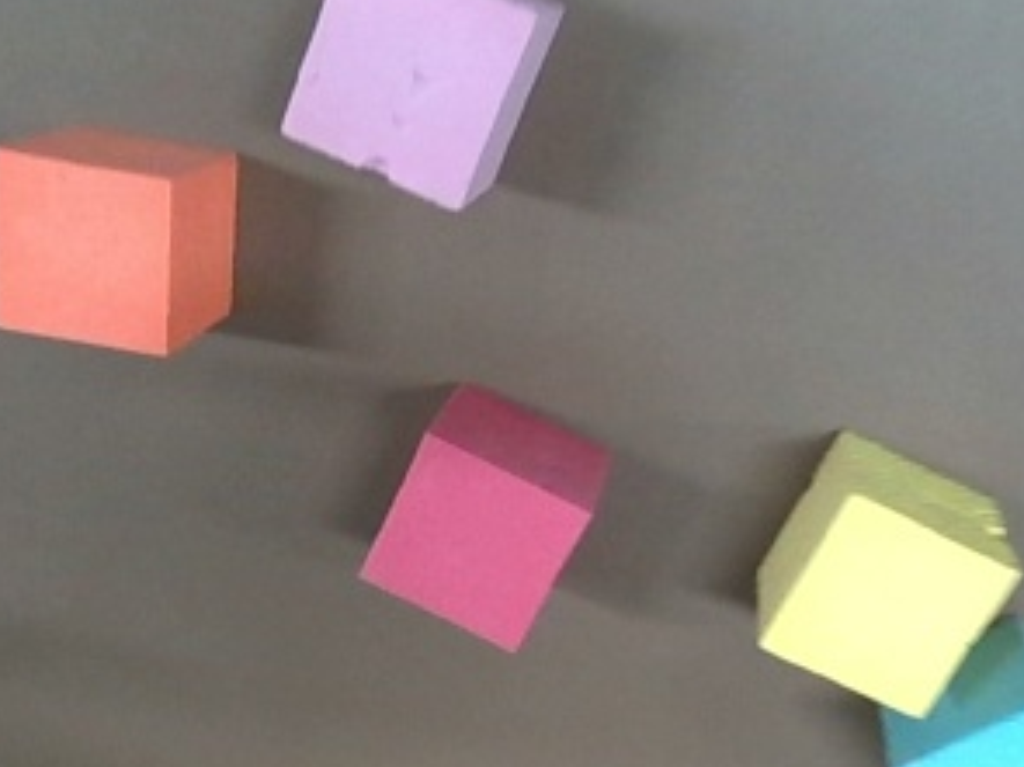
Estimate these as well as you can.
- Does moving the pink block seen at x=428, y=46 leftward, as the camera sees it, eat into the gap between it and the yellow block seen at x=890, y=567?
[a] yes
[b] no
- b
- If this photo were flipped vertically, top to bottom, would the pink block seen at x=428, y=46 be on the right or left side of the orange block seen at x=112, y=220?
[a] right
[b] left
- a
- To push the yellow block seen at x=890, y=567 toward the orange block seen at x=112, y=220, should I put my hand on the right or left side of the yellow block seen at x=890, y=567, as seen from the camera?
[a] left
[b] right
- b
